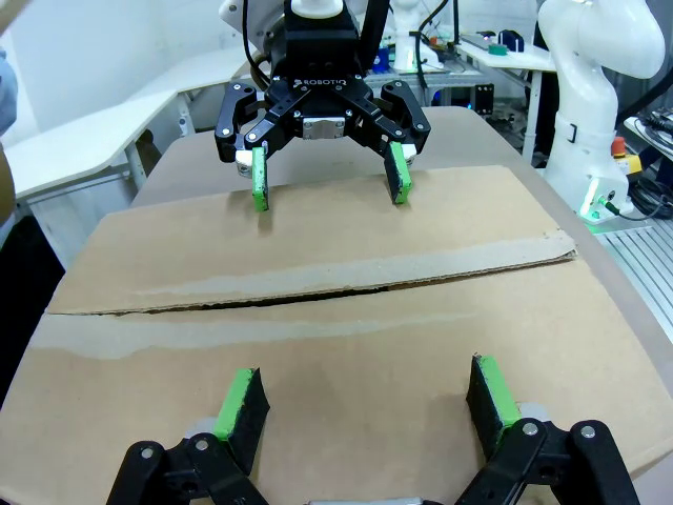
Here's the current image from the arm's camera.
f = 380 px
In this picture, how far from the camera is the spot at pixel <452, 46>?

208.9 cm.

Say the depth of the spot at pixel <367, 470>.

12.9 cm.

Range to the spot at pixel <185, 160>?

60.0 cm.

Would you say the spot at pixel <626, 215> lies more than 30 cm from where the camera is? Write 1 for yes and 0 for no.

1

